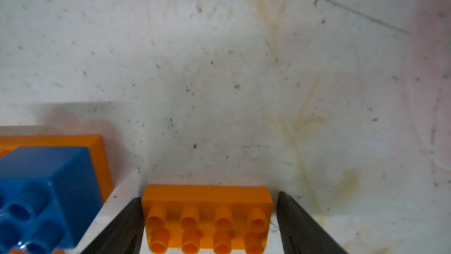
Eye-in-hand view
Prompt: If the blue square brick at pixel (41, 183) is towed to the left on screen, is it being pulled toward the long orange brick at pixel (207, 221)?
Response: no

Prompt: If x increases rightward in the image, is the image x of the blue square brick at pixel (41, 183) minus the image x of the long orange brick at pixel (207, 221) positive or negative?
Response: negative

